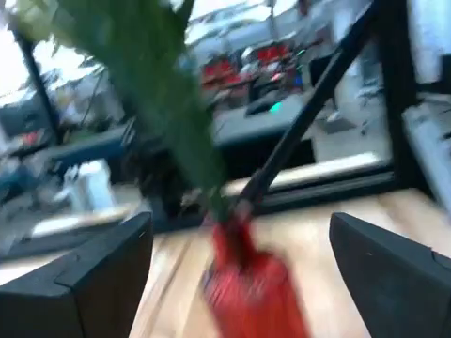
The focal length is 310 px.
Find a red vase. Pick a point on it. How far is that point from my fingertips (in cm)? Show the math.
Where the fingertips would meet: pixel (244, 225), depth ≈ 11.0 cm
Red vase: pixel (241, 272), depth ≈ 15.1 cm
Ahead = object depth − fingertip depth = 15.1 − 11.0 = 4.1 cm
Right of the fingertips ≈ 0.2 cm
Down from the fingertips ≈ 3.1 cm
Total distance = √(ahead² + right² + down²) = √(4.1² + 0.2² + 3.1²) = 5.1 cm
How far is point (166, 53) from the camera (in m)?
0.13
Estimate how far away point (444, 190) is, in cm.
33.0
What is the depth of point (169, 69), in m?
0.13
